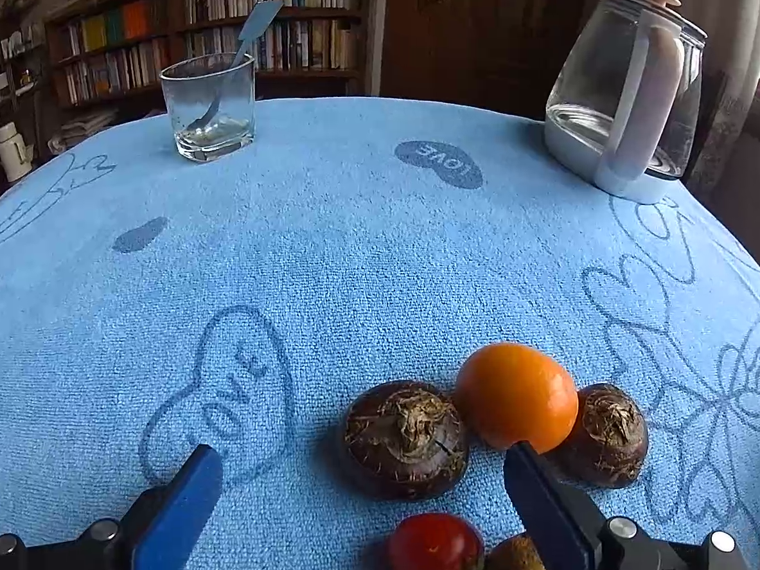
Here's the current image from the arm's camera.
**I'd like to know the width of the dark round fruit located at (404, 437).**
Approximately 3.8 cm.

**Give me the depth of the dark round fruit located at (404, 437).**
Depth: 11.0 cm.

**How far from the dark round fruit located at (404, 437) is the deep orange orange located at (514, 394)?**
About 3.7 cm, straight-line.

